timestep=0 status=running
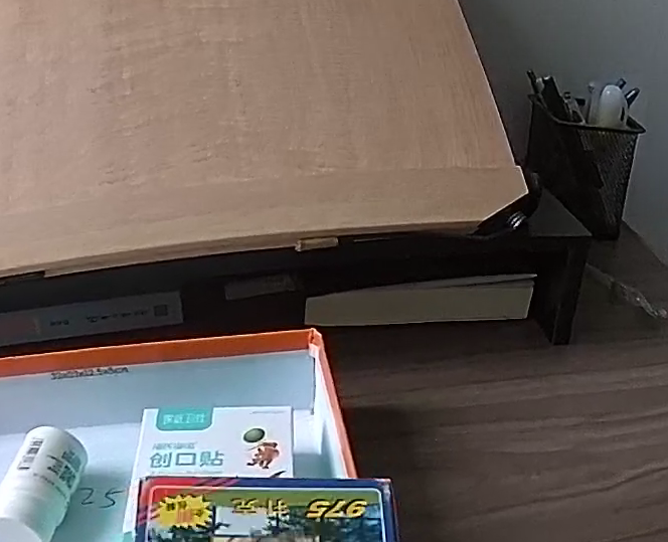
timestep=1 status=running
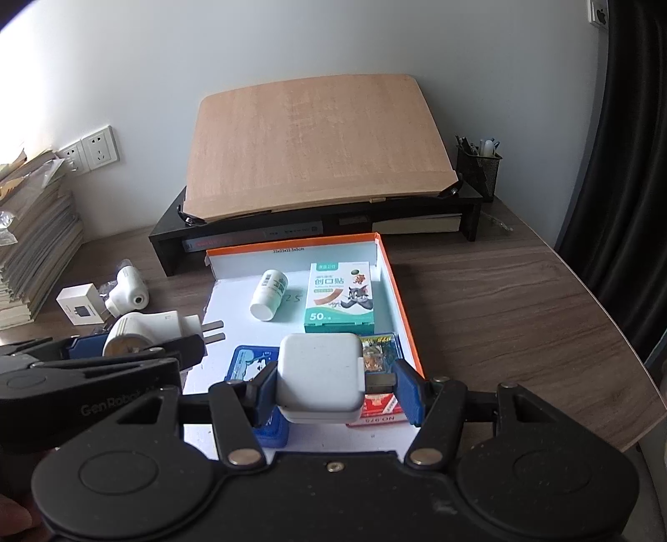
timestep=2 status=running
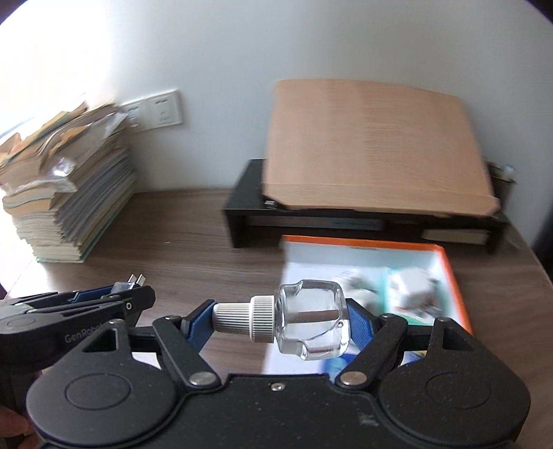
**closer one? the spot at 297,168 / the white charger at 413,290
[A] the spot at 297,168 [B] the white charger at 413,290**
B

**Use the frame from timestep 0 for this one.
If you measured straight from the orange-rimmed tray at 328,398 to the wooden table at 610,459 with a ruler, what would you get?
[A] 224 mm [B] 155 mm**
B

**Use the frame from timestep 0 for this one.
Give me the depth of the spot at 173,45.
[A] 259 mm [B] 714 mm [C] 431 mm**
C

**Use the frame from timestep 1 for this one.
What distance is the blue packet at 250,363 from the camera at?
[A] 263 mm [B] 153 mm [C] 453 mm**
A

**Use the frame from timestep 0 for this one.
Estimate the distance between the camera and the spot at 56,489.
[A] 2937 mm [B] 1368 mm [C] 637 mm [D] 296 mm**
D

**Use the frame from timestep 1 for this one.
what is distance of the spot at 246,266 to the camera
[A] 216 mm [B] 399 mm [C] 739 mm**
B

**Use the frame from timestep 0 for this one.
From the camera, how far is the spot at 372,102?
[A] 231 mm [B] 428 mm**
B

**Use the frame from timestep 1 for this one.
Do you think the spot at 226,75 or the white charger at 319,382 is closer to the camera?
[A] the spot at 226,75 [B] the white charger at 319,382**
B

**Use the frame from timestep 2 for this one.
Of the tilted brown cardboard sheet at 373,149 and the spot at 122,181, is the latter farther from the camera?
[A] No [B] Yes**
B

